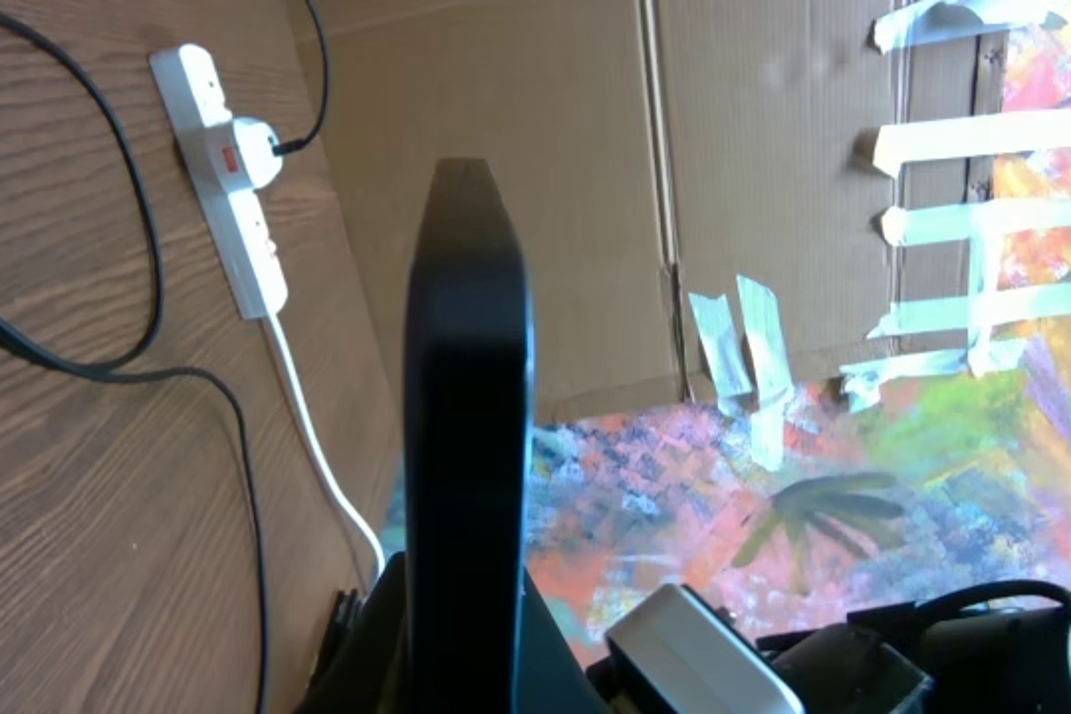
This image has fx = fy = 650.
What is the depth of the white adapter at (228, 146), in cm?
48.9
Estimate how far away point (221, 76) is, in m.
0.57
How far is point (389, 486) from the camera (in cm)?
87.1
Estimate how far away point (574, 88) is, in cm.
82.3
